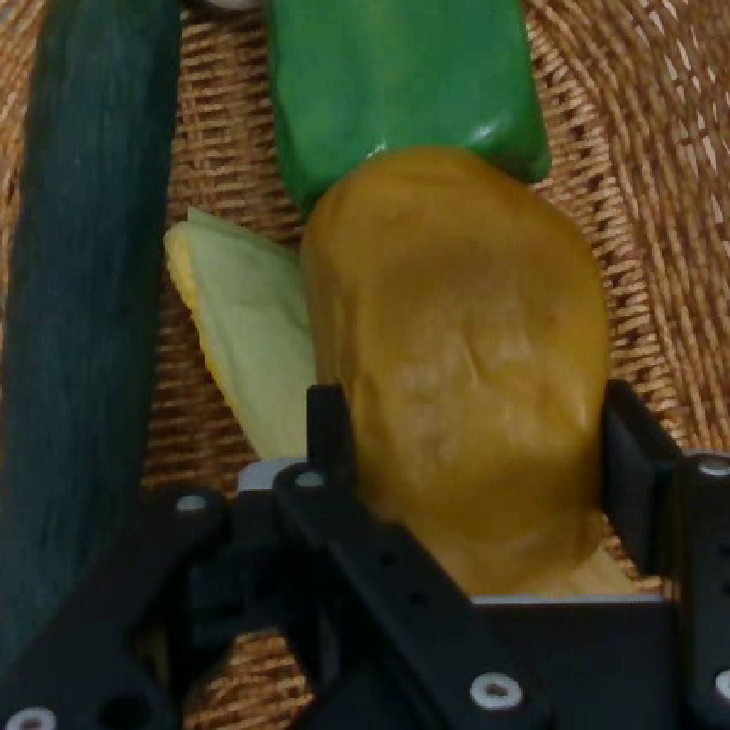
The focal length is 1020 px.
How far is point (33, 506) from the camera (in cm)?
23.9
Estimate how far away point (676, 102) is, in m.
0.250
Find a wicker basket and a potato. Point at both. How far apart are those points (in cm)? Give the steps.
Wicker basket: pixel (710, 136), depth ~ 24.3 cm
Potato: pixel (455, 342), depth ~ 17.2 cm
Difference in the image plane ~ 8.4 cm
Depth difference = 24.3 - 17.2 = 7.1 cm
Straight-line distance = sqrt(difference in the image plane**2 + depth difference**2) = sqrt(8.4**2 + 7.1**2) = 11.0 cm
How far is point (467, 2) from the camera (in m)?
0.213
